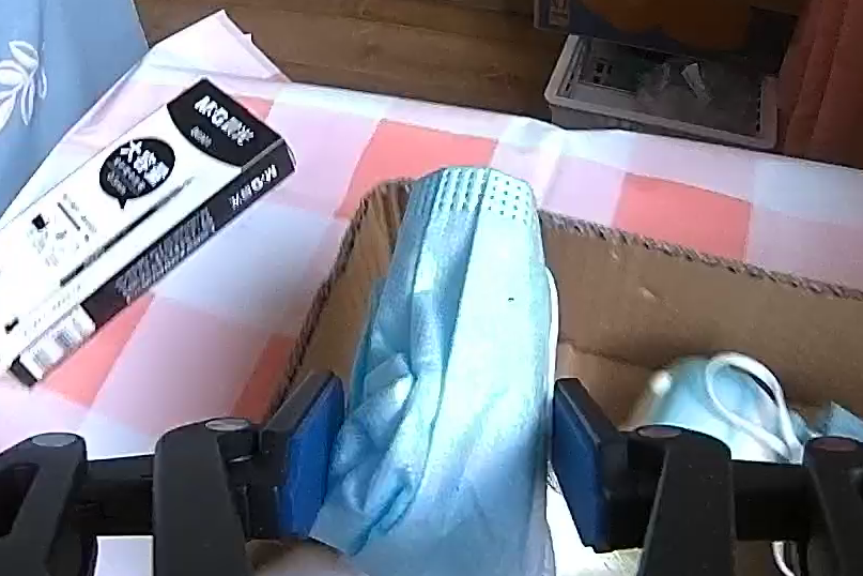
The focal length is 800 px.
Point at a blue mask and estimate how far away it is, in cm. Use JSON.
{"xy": [434, 501], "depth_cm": 11.5}
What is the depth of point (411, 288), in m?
0.133
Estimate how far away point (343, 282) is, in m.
0.223
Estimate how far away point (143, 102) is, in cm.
38.5
